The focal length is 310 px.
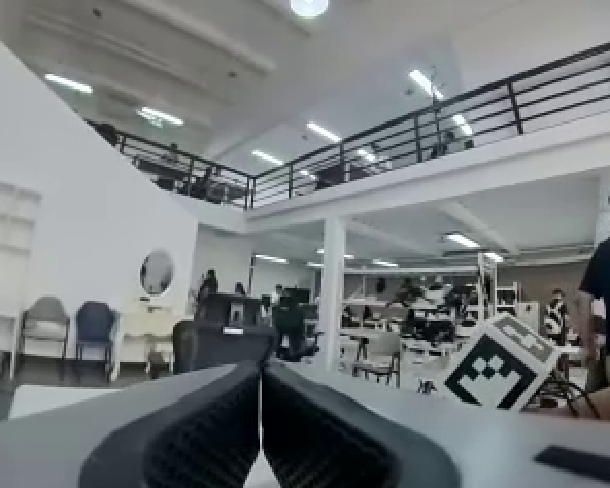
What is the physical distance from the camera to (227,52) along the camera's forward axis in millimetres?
4675

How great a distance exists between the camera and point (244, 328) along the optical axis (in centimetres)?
140.6

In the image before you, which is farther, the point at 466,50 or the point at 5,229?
the point at 466,50

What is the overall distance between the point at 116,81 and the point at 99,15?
5.388 ft

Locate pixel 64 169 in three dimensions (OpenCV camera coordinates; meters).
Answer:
(-2.603, -0.773, 2.708)

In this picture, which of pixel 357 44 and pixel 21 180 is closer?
pixel 21 180

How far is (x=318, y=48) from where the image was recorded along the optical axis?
4.552m

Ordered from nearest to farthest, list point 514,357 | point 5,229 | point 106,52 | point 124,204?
point 514,357
point 5,229
point 124,204
point 106,52

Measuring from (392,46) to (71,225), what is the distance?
477.8 cm

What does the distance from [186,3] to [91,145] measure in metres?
2.900

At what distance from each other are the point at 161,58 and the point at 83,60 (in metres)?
1.785

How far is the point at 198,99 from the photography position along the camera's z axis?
5.948m

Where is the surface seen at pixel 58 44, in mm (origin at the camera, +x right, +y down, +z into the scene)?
(-4707, -3859, 4122)

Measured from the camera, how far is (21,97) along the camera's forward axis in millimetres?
2286

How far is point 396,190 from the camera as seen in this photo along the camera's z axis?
12.050 ft

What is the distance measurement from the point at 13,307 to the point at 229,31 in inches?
200.25

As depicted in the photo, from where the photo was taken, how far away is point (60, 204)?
267.2 cm

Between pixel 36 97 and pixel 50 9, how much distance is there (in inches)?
117.91

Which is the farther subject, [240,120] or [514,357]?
[240,120]

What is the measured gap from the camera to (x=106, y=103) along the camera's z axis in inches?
224.31

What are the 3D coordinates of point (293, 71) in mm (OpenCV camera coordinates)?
(-133, -3016, 4921)

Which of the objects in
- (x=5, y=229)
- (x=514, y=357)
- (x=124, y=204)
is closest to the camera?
(x=514, y=357)

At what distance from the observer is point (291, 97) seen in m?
5.081
